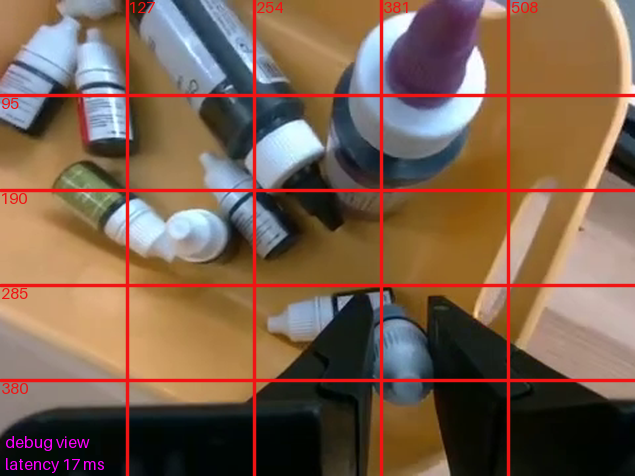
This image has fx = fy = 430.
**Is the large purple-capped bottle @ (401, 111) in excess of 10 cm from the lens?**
no

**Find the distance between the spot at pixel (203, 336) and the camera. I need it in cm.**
17.1

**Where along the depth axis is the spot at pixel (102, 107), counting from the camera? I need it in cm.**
16.3

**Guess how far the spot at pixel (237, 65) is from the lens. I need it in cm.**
14.9

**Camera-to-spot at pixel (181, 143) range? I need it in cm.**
17.9

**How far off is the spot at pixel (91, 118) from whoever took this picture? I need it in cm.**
16.3

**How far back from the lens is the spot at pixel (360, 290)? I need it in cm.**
17.2

